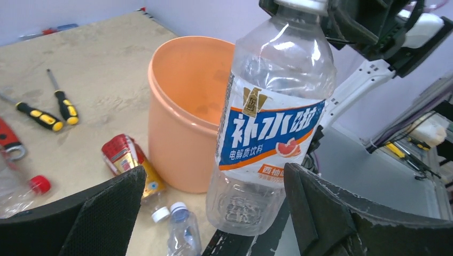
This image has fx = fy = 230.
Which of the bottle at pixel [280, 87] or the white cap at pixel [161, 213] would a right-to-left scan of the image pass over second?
the white cap
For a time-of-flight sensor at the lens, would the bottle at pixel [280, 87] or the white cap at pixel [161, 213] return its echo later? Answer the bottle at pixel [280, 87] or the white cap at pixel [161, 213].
the white cap
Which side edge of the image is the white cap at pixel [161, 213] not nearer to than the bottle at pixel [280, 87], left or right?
right
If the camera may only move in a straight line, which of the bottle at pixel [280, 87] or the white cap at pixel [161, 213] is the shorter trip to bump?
the bottle
